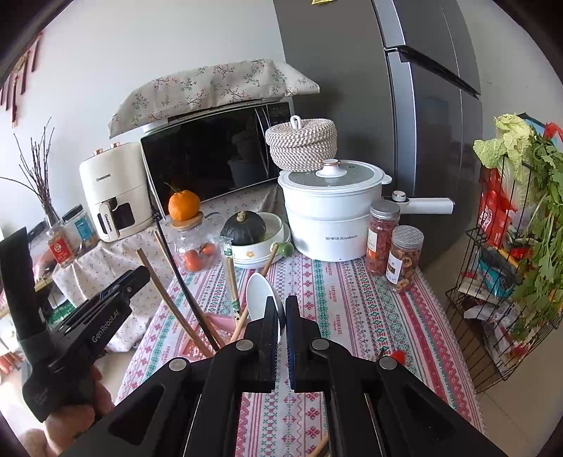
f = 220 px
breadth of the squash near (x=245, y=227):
0.099 m.
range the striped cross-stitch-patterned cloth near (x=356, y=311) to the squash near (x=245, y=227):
0.288 m.
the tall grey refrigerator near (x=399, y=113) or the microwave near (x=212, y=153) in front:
The tall grey refrigerator.
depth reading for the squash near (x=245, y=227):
0.471 m.
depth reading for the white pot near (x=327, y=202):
0.379 m.
